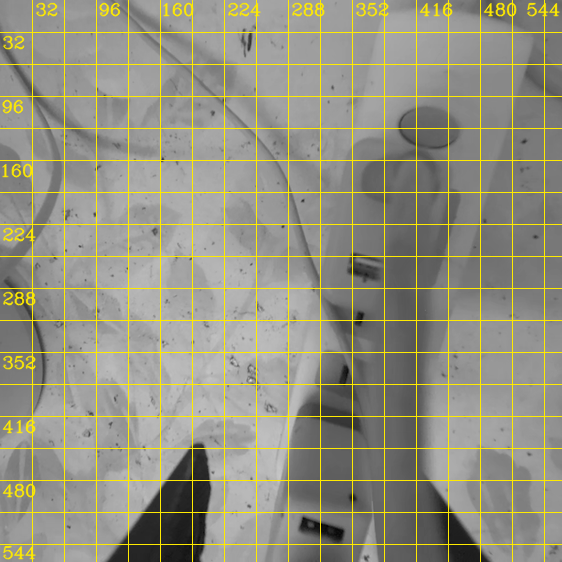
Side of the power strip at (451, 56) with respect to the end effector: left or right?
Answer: right
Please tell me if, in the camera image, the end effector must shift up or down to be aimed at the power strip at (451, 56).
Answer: up
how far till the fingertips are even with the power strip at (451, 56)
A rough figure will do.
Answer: approximately 7 centimeters
